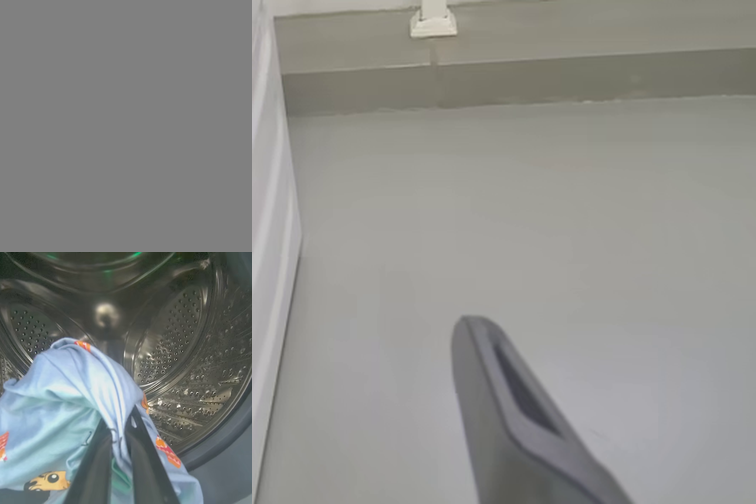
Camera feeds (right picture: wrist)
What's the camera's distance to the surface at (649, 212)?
I'd say 87.0 cm.

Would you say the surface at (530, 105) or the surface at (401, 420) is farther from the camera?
The surface at (530, 105) lies farther out.

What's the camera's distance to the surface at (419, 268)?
About 76.9 cm.

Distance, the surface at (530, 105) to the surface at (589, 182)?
Approximately 20.7 cm.

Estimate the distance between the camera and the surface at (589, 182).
It's roughly 92.0 cm from the lens.

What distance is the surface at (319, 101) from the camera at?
It's 102.4 cm away.

